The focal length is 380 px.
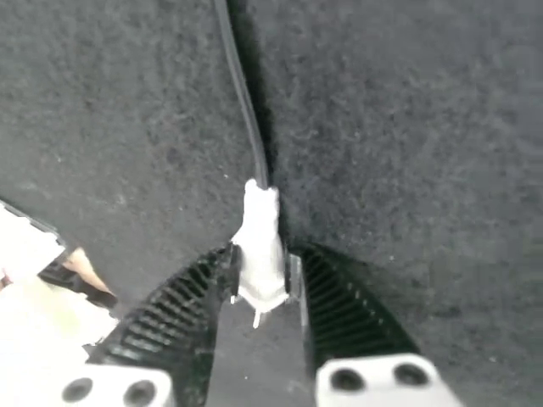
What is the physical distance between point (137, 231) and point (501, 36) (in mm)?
133

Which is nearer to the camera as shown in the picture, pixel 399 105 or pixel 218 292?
pixel 399 105

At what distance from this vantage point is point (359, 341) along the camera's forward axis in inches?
3.44

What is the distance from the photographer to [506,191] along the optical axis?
7.8 cm

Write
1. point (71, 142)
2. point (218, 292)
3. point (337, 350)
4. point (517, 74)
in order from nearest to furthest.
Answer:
point (517, 74) < point (337, 350) < point (218, 292) < point (71, 142)

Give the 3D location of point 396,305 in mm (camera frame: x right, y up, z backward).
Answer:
(38, -31, -113)

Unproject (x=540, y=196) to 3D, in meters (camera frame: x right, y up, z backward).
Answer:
(0.053, 0.000, -0.075)

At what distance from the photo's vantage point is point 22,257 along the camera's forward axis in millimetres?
194

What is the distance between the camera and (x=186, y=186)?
12.2cm

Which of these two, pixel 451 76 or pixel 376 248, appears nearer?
pixel 451 76

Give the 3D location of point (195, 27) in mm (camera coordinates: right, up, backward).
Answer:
(-16, 38, -86)

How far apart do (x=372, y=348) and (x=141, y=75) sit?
0.088 metres

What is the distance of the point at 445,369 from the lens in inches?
4.71

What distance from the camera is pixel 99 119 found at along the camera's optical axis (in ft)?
0.392

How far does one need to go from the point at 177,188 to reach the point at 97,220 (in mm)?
56

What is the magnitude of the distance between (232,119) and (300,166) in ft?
0.069

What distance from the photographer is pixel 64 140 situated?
13.4 cm

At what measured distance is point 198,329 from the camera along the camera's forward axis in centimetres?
9.4

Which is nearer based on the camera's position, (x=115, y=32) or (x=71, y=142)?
(x=115, y=32)

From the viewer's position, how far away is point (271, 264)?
0.398 feet

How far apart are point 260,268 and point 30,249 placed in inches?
5.27

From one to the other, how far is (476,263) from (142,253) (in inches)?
4.94

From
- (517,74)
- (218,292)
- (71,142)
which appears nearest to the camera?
(517,74)
